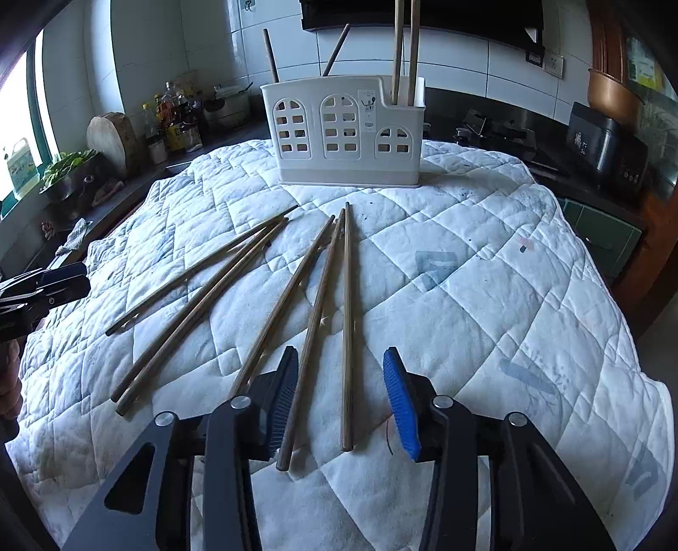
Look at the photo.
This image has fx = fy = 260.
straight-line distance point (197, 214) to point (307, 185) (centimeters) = 15.4
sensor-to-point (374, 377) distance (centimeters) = 14.7
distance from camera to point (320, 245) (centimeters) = 23.2
